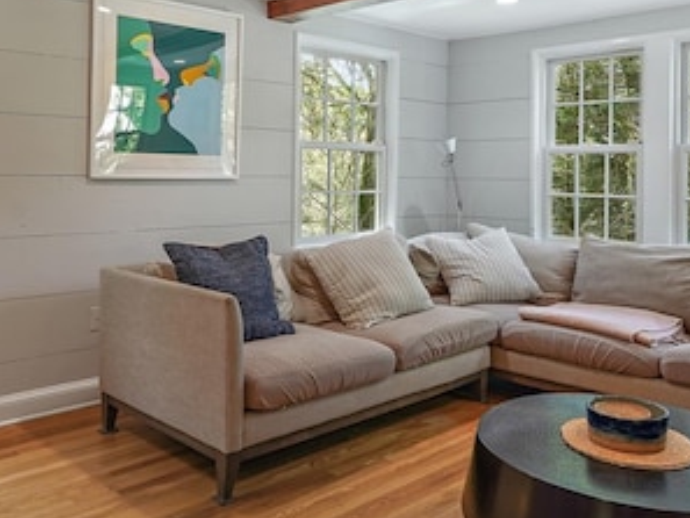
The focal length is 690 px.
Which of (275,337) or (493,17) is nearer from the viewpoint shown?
(275,337)

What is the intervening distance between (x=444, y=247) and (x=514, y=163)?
1199mm

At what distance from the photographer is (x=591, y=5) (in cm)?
425

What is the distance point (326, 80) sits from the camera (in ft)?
15.3

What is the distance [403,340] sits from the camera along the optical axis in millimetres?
3348

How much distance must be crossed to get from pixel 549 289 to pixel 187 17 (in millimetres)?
2708

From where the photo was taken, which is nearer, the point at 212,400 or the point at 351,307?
the point at 212,400

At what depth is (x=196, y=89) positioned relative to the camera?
152 inches

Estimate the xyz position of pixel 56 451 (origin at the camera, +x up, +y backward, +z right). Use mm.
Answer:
(-813, -3105, -1243)

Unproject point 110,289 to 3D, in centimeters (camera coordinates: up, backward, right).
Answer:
(-13, -323, -109)

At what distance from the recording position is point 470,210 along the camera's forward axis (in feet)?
17.7

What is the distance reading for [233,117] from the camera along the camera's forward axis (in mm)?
4066

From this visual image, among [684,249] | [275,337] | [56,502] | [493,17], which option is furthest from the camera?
[493,17]

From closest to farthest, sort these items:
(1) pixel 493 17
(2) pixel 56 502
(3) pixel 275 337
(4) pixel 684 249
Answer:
(2) pixel 56 502 < (3) pixel 275 337 < (4) pixel 684 249 < (1) pixel 493 17

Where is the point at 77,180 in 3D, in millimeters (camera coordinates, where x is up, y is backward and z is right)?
(410, -3498, -1367)

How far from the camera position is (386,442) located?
329cm

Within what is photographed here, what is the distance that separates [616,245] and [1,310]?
333 cm

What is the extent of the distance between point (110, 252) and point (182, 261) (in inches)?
28.6

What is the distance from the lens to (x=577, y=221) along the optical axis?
193 inches

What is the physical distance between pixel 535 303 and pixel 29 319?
111 inches

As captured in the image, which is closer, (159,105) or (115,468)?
(115,468)

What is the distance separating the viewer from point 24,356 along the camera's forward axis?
11.3ft

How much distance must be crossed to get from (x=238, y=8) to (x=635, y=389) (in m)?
2.98
